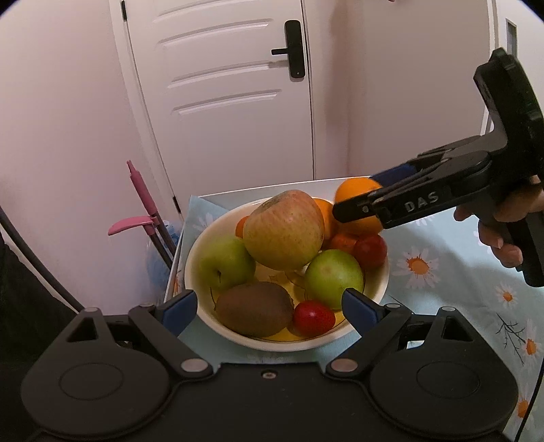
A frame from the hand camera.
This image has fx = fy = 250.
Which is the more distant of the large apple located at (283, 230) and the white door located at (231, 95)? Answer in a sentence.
In this photo, of the large apple located at (283, 230) and the white door located at (231, 95), the more distant one is the white door.
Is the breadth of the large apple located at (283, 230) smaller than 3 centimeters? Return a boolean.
False
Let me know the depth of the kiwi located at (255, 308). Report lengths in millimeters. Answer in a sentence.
The camera is separated from the kiwi located at (255, 308) by 191 millimeters.
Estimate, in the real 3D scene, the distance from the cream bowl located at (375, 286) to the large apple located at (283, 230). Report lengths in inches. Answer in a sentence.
A straight line from the cream bowl located at (375, 286) to the large apple located at (283, 230) would be 3.7 inches long.
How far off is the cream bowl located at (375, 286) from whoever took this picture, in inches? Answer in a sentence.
The depth of the cream bowl located at (375, 286) is 8.0 inches.
